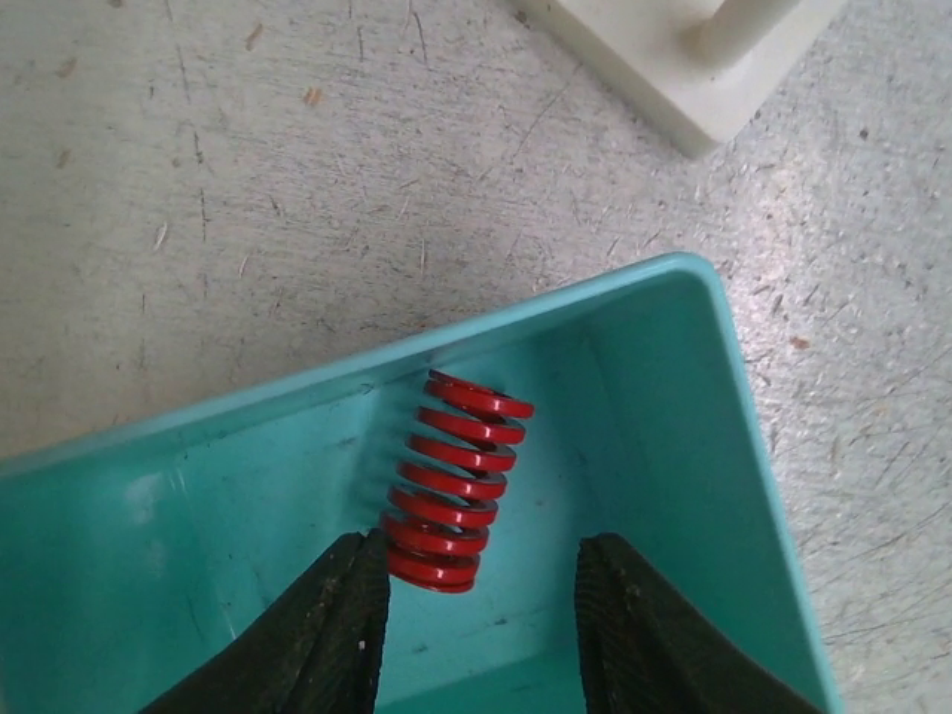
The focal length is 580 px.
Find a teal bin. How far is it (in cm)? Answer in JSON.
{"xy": [699, 432], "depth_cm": 12.2}
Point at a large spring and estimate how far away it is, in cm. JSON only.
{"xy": [457, 482], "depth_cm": 14.1}
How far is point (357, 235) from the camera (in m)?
0.172
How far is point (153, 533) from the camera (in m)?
0.155
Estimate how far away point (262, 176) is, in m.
0.169
